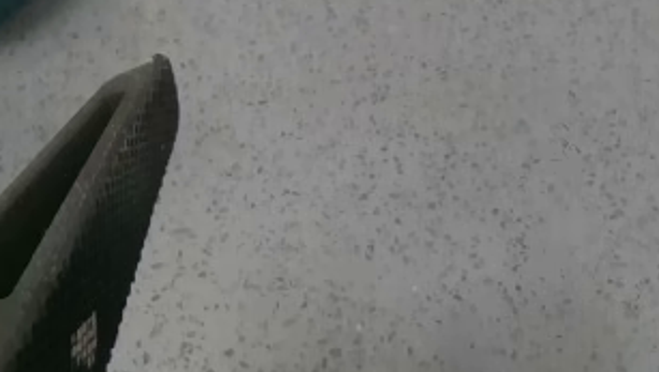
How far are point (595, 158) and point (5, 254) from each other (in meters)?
0.285

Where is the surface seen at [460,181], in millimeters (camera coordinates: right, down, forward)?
(59, -2, 311)

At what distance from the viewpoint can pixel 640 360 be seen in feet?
0.847

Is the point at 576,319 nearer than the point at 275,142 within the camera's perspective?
Yes

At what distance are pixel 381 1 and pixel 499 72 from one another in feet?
0.278

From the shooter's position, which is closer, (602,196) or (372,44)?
(602,196)

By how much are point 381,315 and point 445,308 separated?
0.99 inches

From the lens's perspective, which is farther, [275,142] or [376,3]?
[376,3]

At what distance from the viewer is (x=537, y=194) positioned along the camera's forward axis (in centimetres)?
30.6

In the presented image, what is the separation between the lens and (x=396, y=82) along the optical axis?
35.2 cm

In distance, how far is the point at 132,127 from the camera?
102 millimetres

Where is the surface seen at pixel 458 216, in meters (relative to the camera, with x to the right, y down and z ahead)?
(0.056, 0.012, 0.301)

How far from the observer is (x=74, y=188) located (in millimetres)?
91

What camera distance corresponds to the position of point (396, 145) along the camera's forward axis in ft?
1.069

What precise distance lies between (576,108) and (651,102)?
40 millimetres

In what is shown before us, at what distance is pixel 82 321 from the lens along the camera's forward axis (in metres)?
0.087

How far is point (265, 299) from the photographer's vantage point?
0.910ft

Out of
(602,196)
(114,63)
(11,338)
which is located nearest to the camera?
(11,338)

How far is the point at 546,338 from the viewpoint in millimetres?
264

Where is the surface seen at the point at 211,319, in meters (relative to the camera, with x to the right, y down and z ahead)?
(-0.044, 0.050, 0.273)

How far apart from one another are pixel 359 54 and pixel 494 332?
0.165 meters

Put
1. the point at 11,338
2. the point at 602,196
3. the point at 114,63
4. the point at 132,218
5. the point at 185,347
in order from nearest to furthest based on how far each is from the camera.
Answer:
the point at 11,338 → the point at 132,218 → the point at 185,347 → the point at 602,196 → the point at 114,63

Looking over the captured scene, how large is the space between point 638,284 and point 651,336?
22 mm
